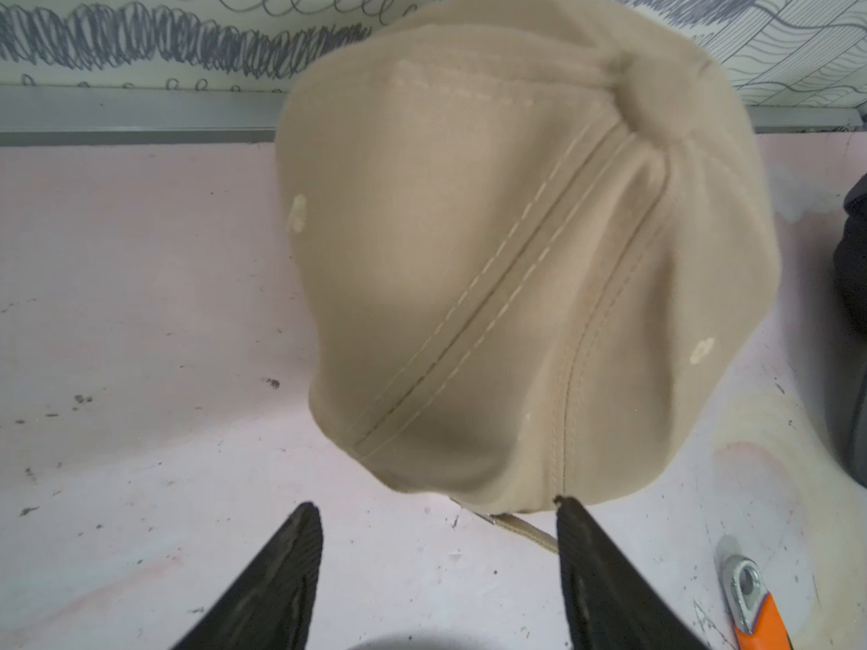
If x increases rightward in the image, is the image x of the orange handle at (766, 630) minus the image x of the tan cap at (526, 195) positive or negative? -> Positive.
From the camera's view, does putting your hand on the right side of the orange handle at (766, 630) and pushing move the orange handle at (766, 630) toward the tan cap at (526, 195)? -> Yes.
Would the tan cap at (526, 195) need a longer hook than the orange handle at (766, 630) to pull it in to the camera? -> No.
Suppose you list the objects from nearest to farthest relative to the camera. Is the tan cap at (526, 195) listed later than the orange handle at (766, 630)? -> No.
